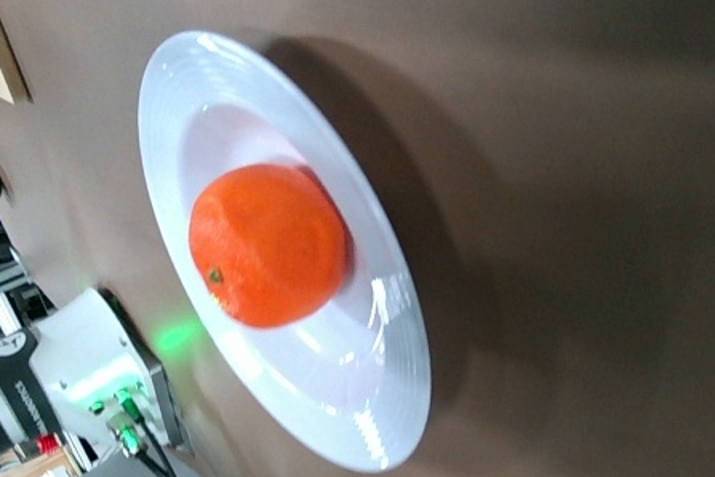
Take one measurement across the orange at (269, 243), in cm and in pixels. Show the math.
Physical span ≈ 7.0 cm
Edge pixels: (227, 173), (311, 313)
Span in the image = √((311 − 227)² + (313 − 173)²) = 163 px
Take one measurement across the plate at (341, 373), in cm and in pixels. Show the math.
Physical span ≈ 20.8 cm
Edge pixels: (177, 36), (393, 467)
Span in the image = √((393 − 177)² + (467 − 36)²) = 482 px
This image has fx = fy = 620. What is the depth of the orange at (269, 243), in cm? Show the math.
Depth = focal length × physical span ÷ span in the image = 620 × 7.0 ÷ 163 = 26.6 cm
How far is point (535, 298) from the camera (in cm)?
21.1
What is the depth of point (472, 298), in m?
0.237
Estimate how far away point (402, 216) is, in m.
0.248
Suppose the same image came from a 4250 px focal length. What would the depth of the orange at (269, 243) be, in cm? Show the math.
Depth = focal length × physical span ÷ span in the image = 4250 × 7.0 ÷ 163 = 182.5 cm
